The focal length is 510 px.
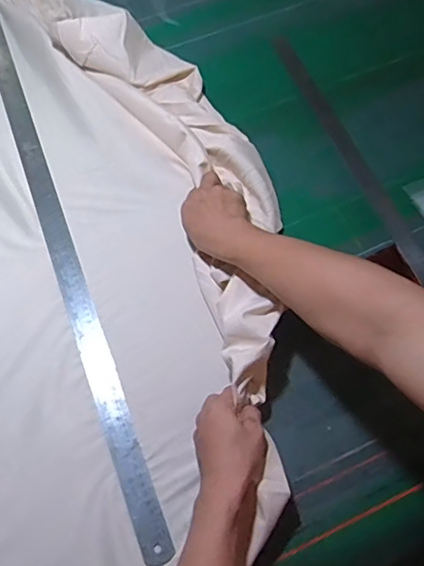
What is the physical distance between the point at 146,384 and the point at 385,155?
499 millimetres

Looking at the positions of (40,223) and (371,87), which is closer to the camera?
(40,223)

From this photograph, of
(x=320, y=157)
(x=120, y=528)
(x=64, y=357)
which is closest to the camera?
(x=120, y=528)

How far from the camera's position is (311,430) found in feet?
2.07

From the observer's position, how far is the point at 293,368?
652mm

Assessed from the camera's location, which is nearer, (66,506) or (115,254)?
(66,506)

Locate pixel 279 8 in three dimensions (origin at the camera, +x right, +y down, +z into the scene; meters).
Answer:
(0.114, -0.471, 0.880)

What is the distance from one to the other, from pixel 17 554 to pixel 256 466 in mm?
280

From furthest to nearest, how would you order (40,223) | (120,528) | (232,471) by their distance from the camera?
(40,223), (120,528), (232,471)

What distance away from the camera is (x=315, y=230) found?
0.75 m

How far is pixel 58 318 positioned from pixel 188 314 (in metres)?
0.17

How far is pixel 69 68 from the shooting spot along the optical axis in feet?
2.57

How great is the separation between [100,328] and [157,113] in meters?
0.32

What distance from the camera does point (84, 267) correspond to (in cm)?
68.7

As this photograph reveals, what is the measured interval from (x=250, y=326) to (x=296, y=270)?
105 millimetres

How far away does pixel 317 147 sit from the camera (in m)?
0.80

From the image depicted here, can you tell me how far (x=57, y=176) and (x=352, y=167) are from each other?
43.4 cm

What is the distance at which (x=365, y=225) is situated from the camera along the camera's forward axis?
73.4cm

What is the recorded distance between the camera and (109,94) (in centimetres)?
77.1

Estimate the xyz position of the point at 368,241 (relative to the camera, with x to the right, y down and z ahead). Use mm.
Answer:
(214, -58, 729)

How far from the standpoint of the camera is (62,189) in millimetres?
738

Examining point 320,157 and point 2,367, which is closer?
point 2,367

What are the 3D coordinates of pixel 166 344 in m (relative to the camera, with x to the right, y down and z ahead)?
(-0.058, 0.077, 0.647)
